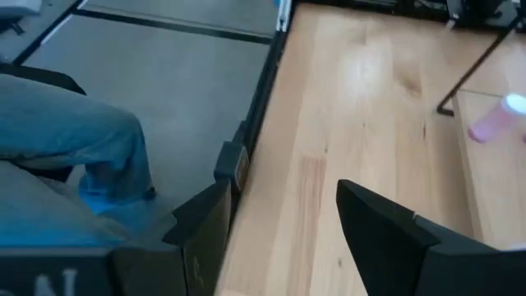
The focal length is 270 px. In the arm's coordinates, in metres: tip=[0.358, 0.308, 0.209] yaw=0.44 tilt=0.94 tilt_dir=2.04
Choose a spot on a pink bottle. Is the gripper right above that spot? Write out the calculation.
Pink bottle: at (508, 111)
Spot straight below the gripper: (278, 275)
Error right in the picture ~ 0.249 m
Error up in the picture ~ 0.147 m
Picture right, in the arm's axes = (cos(yaw), sin(yaw)) = (cos(0.44), sin(0.44)) = (0.905, 0.426)
Picture up, in the arm's axes = (-sin(yaw), cos(yaw)) = (-0.426, 0.905)
Move = error right * picture right + error up * picture up = 0.249 * (0.905, 0.426) + 0.147 * (-0.426, 0.905) = (0.163, 0.239) m
Target = tip + move = (0.358, 0.308) + (0.163, 0.239) = (0.521, 0.547) m
Length of the move = sqrt(0.163**2 + 0.239**2) = 0.289 m
Lined up (within 0.02 m)? 0.289 >= 0.02, so no
